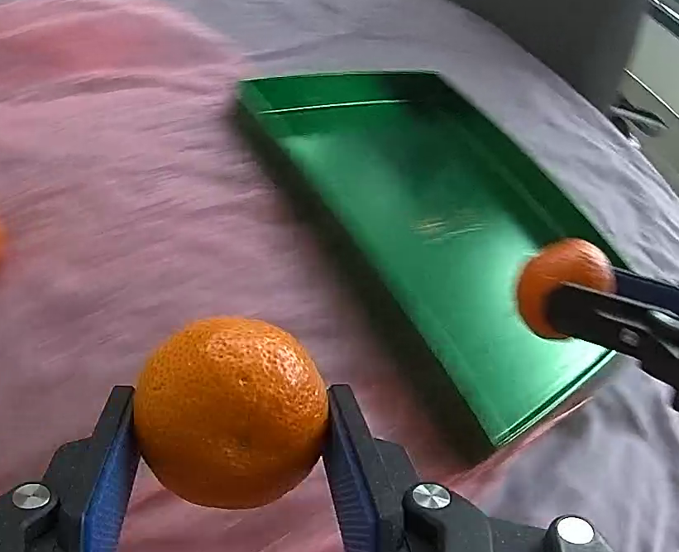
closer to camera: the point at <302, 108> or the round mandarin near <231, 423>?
The round mandarin near <231, 423>
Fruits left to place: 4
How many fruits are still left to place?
There are 4 fruits left to place.
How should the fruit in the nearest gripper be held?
Gently, without squeezing hard.
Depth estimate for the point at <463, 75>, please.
0.549 m
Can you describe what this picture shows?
A gripper holds an orange citrus fruit above a pink and grey cloth, while another gripper holds a second fruit over a shiny green tray.
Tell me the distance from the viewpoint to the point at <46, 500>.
0.069 m
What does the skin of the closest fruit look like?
It is dimpled with small pores and slightly shiny.
